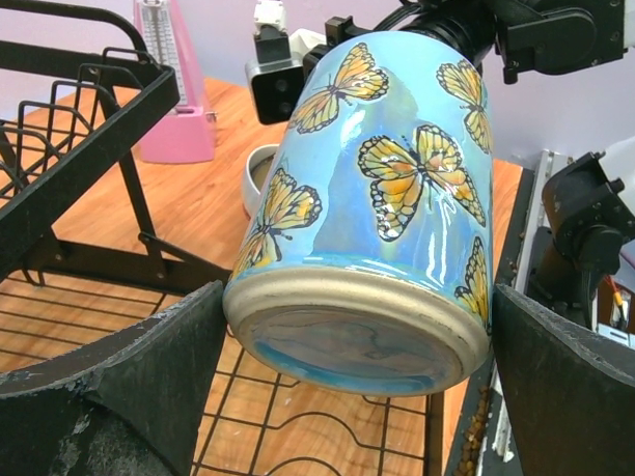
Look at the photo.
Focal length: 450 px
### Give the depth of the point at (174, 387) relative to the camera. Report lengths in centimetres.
It's roughly 10.8 centimetres from the lens.

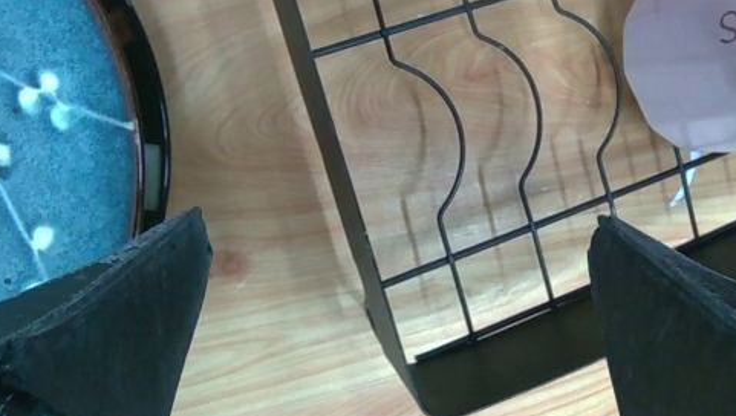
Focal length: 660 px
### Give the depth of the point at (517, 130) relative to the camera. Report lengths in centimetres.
It's roughly 27.9 centimetres from the lens.

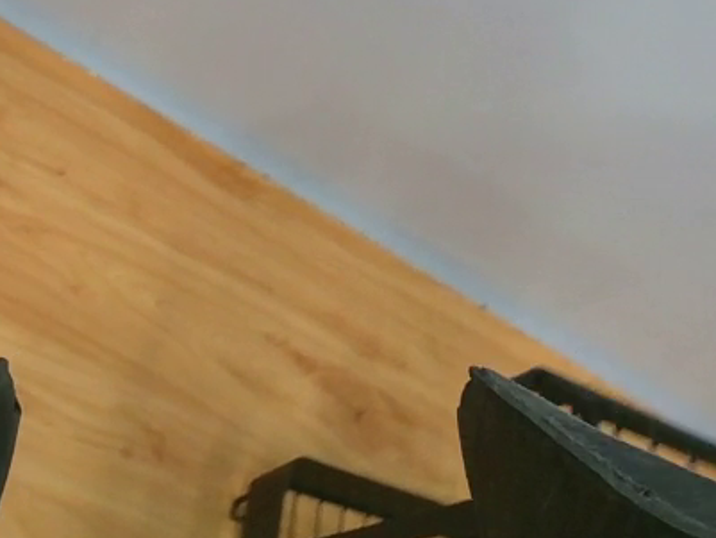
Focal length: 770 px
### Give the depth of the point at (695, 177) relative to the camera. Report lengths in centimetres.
It's roughly 56.1 centimetres from the lens.

